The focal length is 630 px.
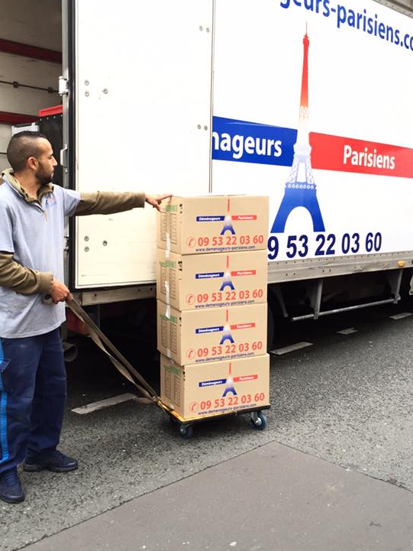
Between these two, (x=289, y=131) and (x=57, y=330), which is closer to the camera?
(x=57, y=330)

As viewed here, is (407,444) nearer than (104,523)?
No

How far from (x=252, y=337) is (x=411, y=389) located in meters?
1.78

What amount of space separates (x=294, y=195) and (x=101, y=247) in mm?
1905

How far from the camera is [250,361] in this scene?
4047mm

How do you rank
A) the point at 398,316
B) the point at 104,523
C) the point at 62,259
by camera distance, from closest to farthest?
the point at 104,523
the point at 62,259
the point at 398,316

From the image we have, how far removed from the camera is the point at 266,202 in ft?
13.3

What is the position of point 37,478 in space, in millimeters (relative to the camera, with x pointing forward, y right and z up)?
(3417, -924, -1106)

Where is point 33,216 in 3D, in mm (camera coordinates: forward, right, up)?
(3142, -871, 297)

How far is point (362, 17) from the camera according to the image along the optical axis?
222 inches

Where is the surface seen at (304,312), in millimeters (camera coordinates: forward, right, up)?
(5832, 901, -345)

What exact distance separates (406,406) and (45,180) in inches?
122

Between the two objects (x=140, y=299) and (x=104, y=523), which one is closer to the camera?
(x=104, y=523)

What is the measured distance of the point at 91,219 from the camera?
12.6 feet

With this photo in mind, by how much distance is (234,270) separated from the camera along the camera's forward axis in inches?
155

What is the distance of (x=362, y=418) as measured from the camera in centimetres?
440

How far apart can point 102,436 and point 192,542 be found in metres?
1.34

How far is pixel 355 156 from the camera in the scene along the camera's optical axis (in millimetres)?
5765

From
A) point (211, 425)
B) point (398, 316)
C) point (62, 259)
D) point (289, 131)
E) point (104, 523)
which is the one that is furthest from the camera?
point (398, 316)

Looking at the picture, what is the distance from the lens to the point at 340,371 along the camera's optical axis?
557cm

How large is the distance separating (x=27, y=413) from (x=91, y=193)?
125 centimetres

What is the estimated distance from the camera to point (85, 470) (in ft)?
11.5

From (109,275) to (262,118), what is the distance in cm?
180
